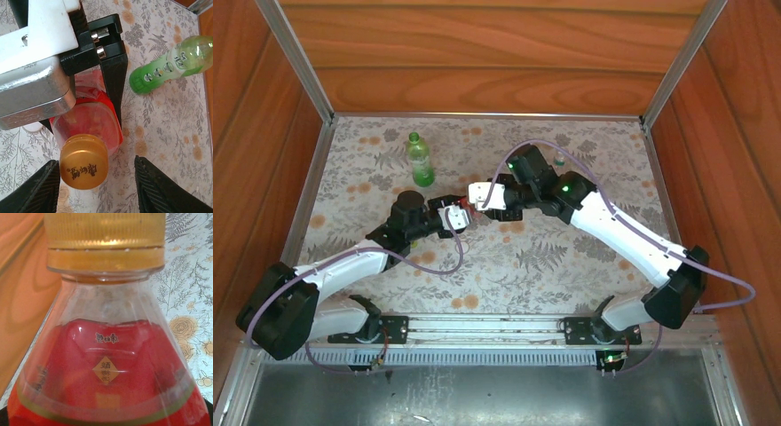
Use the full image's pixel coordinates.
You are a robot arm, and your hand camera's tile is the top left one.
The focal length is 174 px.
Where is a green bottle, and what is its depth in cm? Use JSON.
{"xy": [173, 64], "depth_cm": 30.9}
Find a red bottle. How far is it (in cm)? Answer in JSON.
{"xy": [88, 120], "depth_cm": 13.1}
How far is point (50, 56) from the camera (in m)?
0.070
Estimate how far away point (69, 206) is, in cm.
31.3
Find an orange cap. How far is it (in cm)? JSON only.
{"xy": [83, 162], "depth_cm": 9.7}
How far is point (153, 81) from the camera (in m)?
0.371
